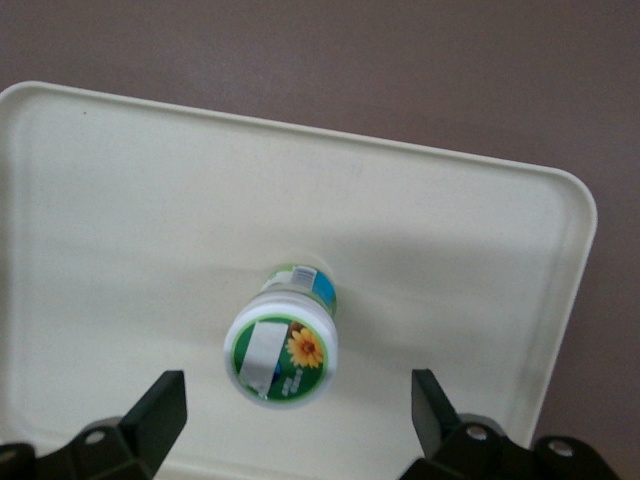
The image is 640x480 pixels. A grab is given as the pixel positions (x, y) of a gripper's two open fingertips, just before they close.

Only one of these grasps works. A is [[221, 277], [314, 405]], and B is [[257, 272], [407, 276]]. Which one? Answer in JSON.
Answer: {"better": "A", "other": "slips"}

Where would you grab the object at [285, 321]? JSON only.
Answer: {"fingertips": [[220, 311], [355, 353]]}

